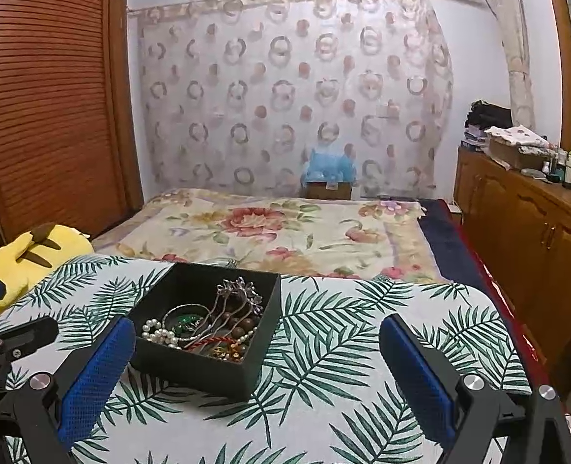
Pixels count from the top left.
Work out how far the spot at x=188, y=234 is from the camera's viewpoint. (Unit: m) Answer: approx. 1.173 m
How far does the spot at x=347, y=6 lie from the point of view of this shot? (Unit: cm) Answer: approx. 162.7 cm
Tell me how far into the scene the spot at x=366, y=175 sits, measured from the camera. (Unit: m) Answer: approx. 2.107 m
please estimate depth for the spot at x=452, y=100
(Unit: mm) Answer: approx. 1792 mm
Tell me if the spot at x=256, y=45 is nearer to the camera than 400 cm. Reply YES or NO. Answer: YES
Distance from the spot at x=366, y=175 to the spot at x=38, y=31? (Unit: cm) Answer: approx. 209.9 cm
